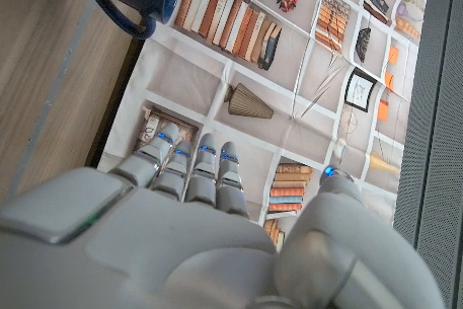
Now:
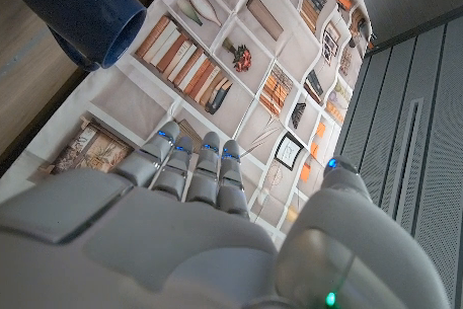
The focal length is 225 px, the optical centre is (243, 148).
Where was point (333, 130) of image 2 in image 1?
[409, 51]
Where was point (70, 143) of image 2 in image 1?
[139, 136]
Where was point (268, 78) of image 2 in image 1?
[321, 9]
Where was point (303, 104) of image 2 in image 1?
[367, 30]
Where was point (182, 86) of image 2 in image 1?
[230, 47]
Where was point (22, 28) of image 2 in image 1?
[66, 11]
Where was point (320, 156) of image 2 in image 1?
[398, 87]
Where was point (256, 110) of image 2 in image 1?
[314, 52]
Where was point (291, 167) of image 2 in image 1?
[365, 108]
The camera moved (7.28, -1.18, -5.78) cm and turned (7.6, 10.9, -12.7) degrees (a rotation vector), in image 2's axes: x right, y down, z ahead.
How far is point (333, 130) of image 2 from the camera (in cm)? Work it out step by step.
Match in image 1: (409, 51)
Lens distortion: small, but non-square pixels can throw off triangulation
Depth ≈ 98.4 cm
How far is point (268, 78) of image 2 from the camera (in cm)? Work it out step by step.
Match in image 1: (321, 9)
Lens distortion: small, but non-square pixels can throw off triangulation
Depth ≈ 80.7 cm
